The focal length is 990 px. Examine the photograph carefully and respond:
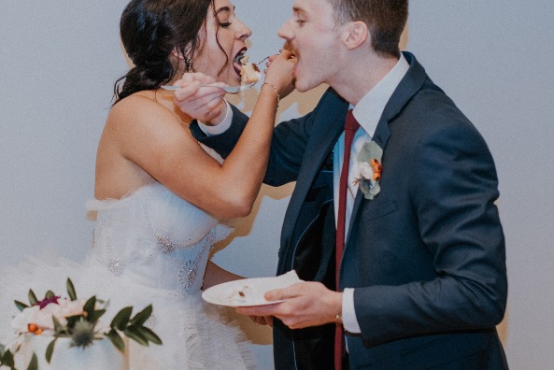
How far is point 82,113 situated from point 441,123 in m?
1.84

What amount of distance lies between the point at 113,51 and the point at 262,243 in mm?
958

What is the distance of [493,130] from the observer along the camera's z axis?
12.8 feet

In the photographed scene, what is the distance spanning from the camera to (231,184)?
2.96m

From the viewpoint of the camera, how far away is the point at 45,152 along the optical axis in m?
3.83

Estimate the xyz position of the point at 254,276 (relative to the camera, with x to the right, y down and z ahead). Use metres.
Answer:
(-0.09, 0.36, 3.92)

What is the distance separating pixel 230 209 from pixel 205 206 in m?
0.08

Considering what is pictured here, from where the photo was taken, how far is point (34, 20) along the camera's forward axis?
150 inches

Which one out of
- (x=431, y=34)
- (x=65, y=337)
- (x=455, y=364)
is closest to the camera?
(x=65, y=337)

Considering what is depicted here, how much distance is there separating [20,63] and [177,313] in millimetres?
1341

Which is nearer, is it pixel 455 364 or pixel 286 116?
pixel 455 364

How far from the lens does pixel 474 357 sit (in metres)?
2.49

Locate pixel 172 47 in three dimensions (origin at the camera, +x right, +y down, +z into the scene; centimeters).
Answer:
(-35, -46, 328)

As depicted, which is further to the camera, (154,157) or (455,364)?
(154,157)

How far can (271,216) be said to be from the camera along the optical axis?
3893 mm

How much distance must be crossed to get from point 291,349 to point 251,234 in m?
1.11

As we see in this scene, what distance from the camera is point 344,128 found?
279 cm

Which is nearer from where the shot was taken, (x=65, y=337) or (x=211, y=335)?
(x=65, y=337)

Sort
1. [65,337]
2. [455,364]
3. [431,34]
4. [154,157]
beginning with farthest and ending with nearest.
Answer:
1. [431,34]
2. [154,157]
3. [455,364]
4. [65,337]

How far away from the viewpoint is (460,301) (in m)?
2.29

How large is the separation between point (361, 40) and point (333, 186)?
0.42 meters

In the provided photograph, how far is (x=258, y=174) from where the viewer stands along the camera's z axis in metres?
2.99

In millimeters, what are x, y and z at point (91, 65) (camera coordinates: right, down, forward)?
(-732, -470, 3837)
